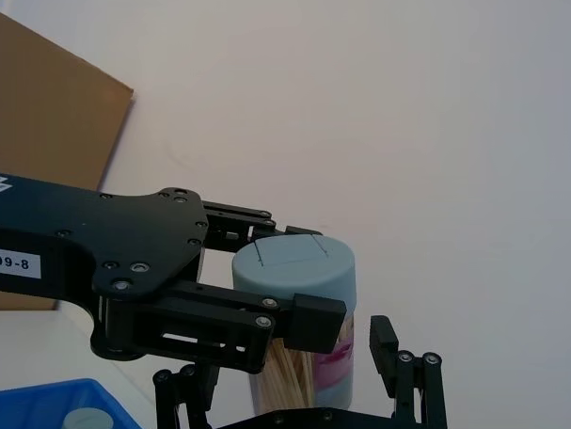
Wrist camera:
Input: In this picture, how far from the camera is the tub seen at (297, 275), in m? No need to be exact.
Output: It's about 0.14 m away.
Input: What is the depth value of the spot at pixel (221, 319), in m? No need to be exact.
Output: It's roughly 0.11 m from the lens.
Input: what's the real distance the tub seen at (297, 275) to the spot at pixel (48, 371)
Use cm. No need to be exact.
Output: About 63 cm apart.
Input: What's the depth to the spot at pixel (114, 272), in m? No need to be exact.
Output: I'd say 0.11 m.
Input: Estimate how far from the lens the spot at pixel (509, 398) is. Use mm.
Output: Roughly 359 mm.
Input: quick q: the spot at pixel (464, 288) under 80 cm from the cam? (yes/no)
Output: yes
